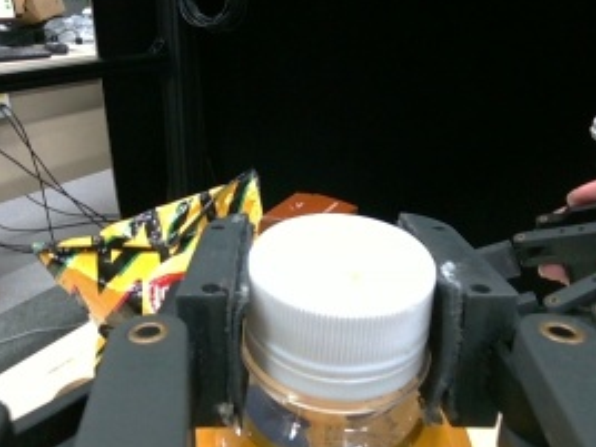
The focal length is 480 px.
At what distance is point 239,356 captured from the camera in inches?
3.09

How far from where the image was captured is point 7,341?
54.37 inches

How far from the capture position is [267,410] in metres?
0.079

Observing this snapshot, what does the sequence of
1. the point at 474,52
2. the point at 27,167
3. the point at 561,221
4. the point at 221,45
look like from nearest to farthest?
1. the point at 561,221
2. the point at 474,52
3. the point at 221,45
4. the point at 27,167

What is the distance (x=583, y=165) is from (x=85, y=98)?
140.8 centimetres

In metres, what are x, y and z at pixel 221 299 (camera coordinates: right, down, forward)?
(-0.012, 0.012, 0.075)

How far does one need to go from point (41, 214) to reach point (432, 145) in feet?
5.512

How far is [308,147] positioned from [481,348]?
1.171 meters

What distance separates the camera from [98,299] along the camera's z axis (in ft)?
0.984

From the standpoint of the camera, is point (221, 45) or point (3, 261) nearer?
point (221, 45)

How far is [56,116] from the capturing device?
4.862ft

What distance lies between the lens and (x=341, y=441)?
0.076 metres

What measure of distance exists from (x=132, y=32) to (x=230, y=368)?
1297 millimetres

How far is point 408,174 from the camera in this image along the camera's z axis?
110.7cm

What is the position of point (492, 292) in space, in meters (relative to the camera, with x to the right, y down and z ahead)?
(0.030, 0.010, 0.074)

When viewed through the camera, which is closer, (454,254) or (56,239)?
(454,254)

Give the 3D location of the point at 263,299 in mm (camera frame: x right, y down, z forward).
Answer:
(-5, 12, 76)

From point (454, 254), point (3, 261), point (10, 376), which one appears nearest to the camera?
point (454, 254)

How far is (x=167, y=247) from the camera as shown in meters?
0.341

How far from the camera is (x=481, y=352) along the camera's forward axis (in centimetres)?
7.6

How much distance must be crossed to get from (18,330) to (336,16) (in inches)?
49.69

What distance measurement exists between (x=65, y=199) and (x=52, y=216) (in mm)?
110

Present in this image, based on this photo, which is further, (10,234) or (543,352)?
(10,234)
